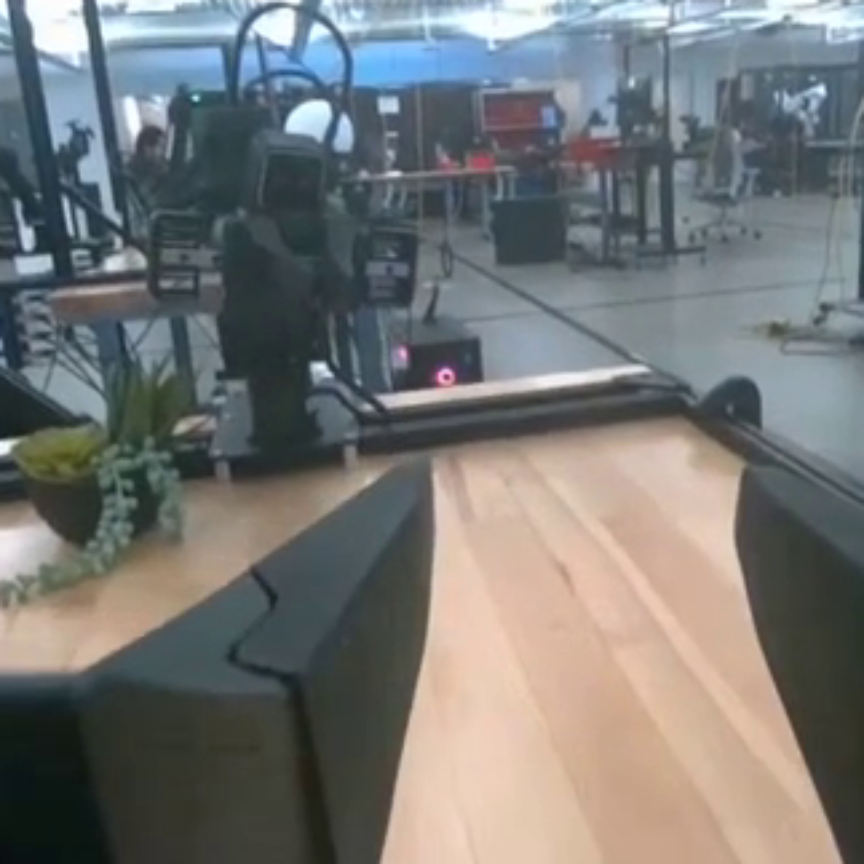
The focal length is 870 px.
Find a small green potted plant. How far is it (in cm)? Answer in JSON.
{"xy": [97, 466], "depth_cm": 59.2}
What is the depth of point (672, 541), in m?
0.568
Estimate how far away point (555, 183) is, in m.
4.785
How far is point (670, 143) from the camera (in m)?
4.716
